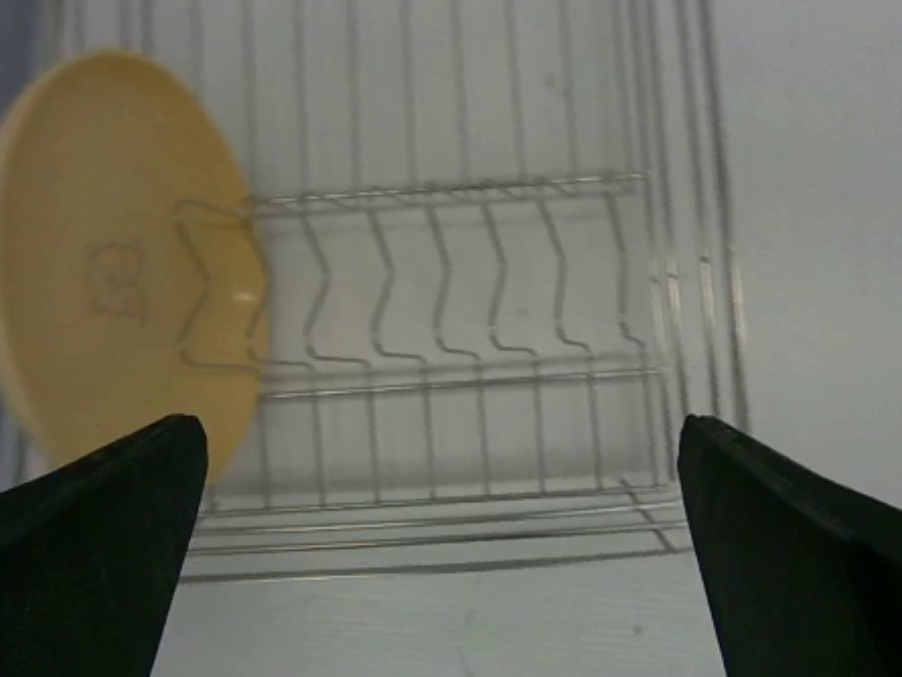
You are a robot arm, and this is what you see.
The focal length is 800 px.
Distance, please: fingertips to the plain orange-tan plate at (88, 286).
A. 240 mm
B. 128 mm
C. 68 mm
A
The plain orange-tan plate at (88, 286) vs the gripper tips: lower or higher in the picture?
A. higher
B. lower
A
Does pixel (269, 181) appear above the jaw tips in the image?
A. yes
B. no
A
